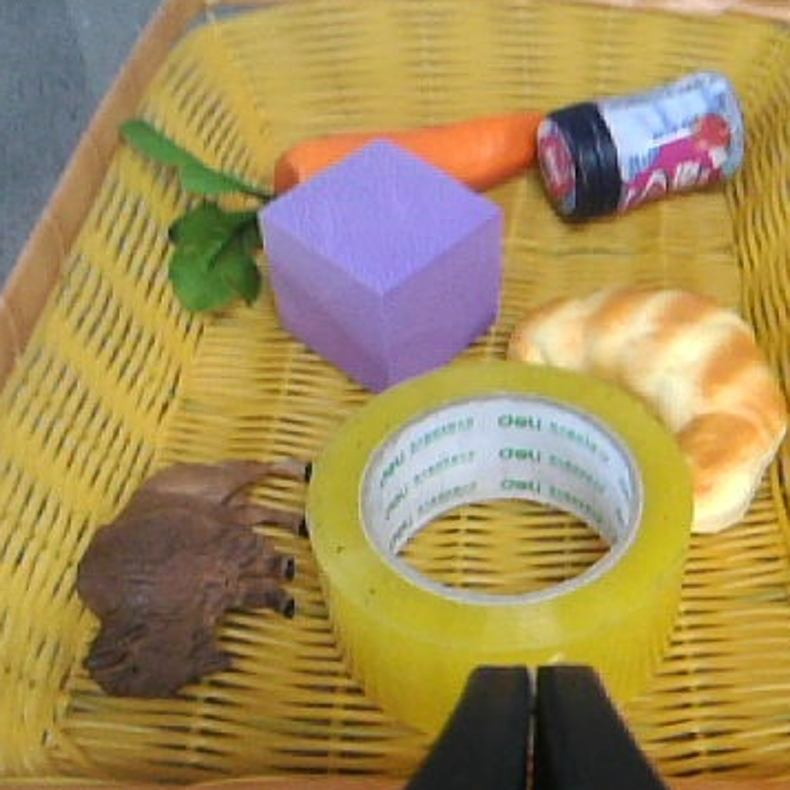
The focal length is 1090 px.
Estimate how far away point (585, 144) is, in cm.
43.9
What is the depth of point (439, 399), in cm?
33.6
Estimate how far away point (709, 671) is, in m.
0.321
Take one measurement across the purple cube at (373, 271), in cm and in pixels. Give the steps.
True size ≈ 9.0 cm
Edge pixels: (285, 320), (496, 204)
Size in the image = √((496 - 285)² + (320 - 204)²) = 241 px
